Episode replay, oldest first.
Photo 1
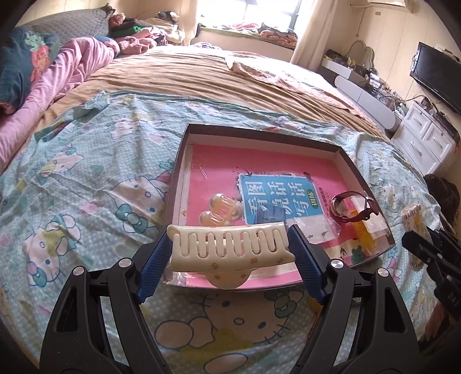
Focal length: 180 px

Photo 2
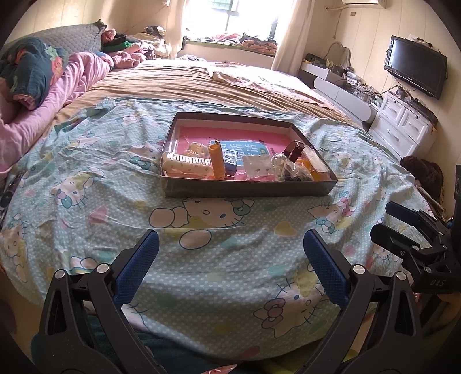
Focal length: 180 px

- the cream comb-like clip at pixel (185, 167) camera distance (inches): 9.7
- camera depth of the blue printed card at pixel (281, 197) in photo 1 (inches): 9.3
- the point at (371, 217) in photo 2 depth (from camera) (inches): 10.7
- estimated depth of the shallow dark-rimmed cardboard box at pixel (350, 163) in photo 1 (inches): 11.3
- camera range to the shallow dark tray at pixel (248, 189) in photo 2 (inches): 10.1
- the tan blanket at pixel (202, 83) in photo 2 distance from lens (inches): 29.6
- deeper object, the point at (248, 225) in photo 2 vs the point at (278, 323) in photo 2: point at (248, 225) in photo 2
